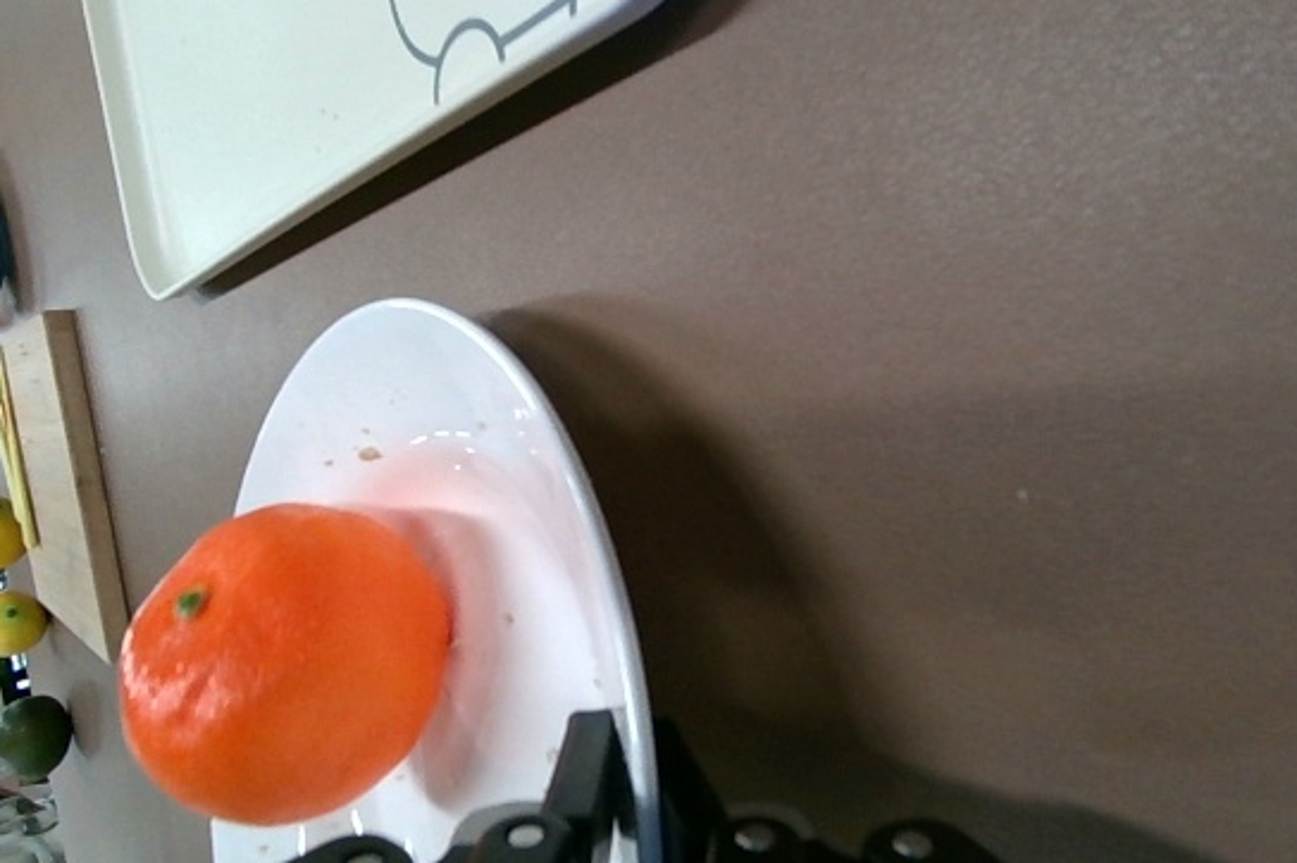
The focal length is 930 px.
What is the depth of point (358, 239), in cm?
26.3
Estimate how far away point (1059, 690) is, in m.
0.126
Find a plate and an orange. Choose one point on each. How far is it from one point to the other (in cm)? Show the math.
Plate: at (411, 420), depth ≈ 21.7 cm
Orange: at (282, 656), depth ≈ 18.9 cm
Gap across the image ≈ 5.2 cm
Depth gap = 21.7 − 18.9 = 2.8 cm
Total distance = √(gap across the image² + depth gap²) = √(5.2² + 2.8²) = 5.9 cm
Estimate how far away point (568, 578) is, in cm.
19.5
